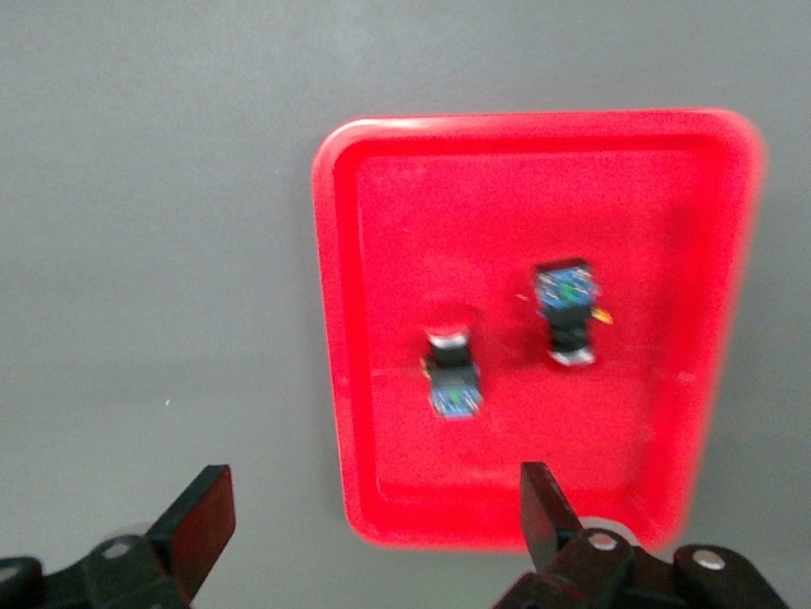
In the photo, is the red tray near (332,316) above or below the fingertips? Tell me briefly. The red tray near (332,316) appears above the fingertips in the photo.
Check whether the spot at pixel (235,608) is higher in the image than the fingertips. No.
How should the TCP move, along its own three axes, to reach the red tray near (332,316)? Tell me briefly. 0.042 m to the left, 0.043 m up and 0.175 m forward in the hand's frame.
